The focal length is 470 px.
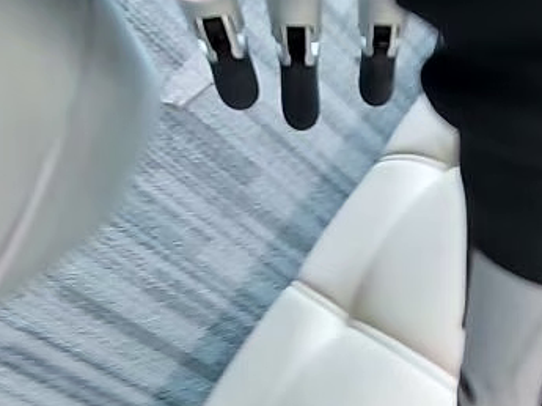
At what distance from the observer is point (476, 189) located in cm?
6.2

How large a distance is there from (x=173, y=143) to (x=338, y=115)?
0.767 ft

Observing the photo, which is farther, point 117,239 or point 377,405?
point 117,239

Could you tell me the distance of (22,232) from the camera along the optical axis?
0.462 feet

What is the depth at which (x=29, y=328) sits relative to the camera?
1.871ft

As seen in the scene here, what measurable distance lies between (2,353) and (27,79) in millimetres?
527

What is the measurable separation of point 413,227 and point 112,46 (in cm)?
35.9

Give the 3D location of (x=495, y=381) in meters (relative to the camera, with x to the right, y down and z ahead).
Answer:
(0.034, 0.027, 0.069)

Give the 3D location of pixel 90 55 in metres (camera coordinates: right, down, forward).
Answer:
(-0.046, -0.039, 0.135)

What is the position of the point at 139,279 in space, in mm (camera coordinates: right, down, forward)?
(-153, 91, 607)

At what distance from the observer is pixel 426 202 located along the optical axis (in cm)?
45.4

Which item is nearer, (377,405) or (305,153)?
(377,405)

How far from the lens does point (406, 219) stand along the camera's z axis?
0.462 metres

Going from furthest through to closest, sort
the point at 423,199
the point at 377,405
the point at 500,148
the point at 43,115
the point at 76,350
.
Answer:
the point at 76,350, the point at 423,199, the point at 377,405, the point at 43,115, the point at 500,148

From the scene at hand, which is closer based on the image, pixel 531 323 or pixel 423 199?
pixel 531 323

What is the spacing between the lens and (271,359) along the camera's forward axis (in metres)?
0.490

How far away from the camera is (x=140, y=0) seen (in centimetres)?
59.8

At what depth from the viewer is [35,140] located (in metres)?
0.131

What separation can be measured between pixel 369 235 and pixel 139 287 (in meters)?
0.290

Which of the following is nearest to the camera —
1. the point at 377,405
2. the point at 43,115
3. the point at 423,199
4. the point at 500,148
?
the point at 500,148

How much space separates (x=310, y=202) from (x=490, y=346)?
24.02 inches

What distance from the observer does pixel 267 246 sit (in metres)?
0.660

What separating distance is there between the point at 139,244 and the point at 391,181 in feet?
1.023
